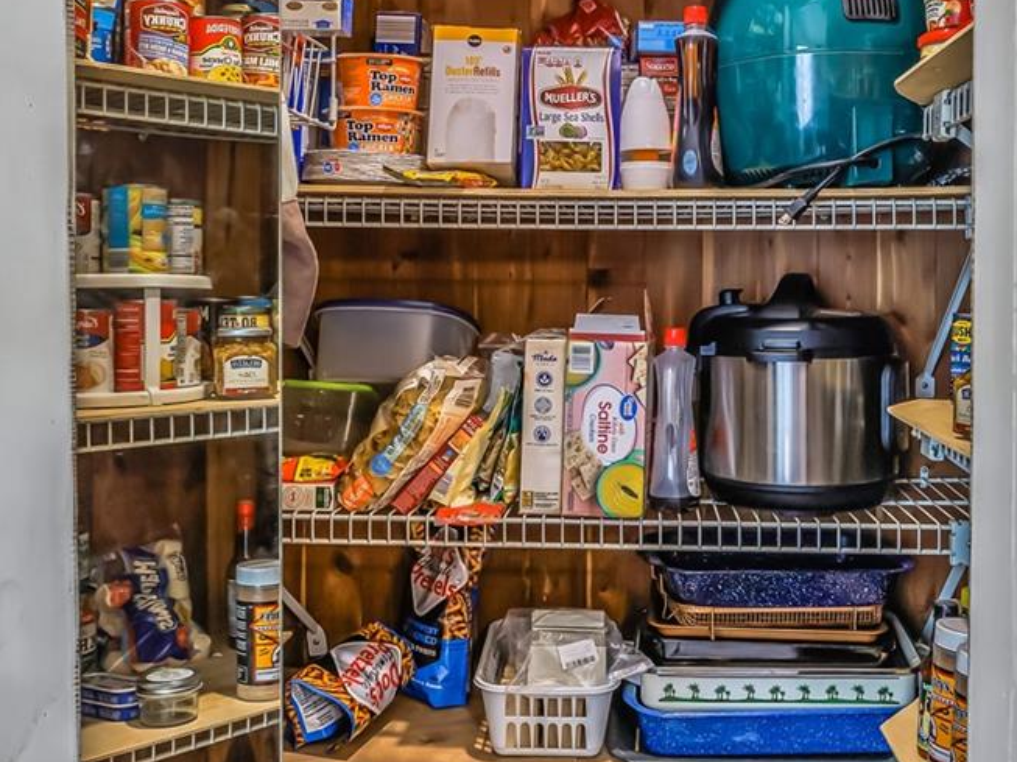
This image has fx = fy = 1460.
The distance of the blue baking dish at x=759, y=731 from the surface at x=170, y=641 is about 0.82 m.
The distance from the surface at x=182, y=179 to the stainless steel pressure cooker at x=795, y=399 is 0.84 m.
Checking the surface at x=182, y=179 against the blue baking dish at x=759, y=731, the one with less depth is the surface at x=182, y=179.
